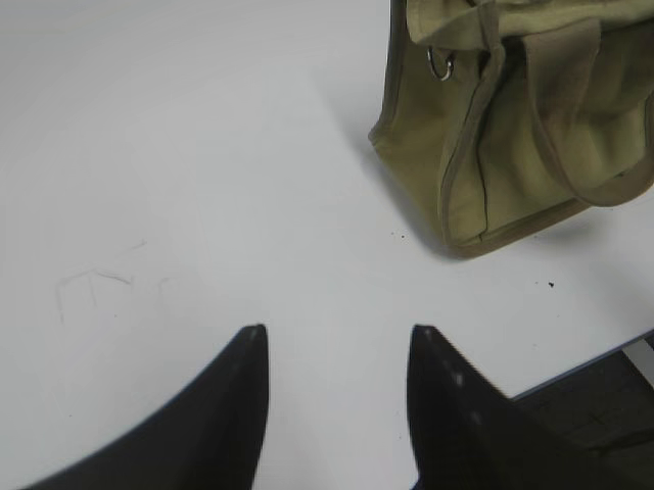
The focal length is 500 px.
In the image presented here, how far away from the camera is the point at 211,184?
42.4 centimetres

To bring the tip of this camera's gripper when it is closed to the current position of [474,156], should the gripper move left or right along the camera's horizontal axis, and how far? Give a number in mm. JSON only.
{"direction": "right", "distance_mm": 89}

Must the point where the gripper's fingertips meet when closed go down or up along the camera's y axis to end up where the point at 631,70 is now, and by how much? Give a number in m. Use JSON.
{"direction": "up", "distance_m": 0.128}

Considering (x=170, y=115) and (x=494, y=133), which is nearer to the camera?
(x=494, y=133)

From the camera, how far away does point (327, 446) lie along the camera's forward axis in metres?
0.292

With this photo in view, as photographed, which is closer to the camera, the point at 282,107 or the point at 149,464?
the point at 149,464

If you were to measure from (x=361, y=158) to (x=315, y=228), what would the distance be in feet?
0.281

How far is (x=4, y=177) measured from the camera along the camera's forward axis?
436 millimetres

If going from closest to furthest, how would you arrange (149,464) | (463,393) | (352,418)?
(149,464) < (463,393) < (352,418)

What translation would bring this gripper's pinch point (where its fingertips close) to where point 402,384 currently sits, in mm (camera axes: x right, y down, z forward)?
(43, 64, 194)

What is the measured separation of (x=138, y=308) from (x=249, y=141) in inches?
7.13

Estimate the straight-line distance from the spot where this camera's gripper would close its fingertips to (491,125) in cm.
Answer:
22.8

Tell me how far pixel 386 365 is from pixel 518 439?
0.836 feet

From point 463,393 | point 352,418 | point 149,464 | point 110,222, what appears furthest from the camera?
point 110,222

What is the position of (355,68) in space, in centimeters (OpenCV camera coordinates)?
(2.6, -16.7, 51.8)

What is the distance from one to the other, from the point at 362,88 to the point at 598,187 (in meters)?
0.246

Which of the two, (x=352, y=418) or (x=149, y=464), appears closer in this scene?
(x=149, y=464)

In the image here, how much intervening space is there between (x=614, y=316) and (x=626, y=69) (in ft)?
0.522

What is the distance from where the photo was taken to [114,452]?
0.068m

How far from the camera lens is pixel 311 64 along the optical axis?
52.5cm

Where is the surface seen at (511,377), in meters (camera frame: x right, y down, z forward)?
(0.113, 0.091, 0.315)

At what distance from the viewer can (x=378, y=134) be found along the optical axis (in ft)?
1.311

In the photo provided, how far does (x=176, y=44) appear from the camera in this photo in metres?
0.554

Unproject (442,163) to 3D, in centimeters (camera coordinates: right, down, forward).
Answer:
(7.3, -4.3, 32.2)

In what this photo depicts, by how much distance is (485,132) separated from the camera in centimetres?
30.7

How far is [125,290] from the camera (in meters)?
0.362

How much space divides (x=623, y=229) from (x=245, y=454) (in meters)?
0.379
